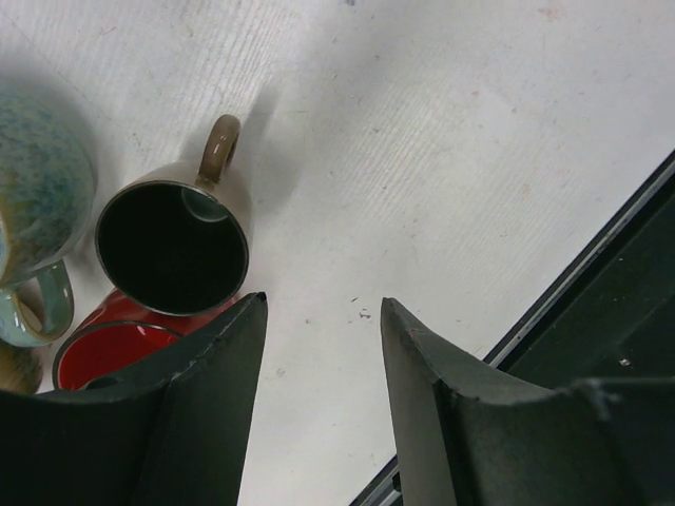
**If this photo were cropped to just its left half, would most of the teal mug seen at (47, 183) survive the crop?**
yes

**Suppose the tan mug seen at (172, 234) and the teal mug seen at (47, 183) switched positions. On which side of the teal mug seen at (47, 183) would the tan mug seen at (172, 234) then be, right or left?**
left

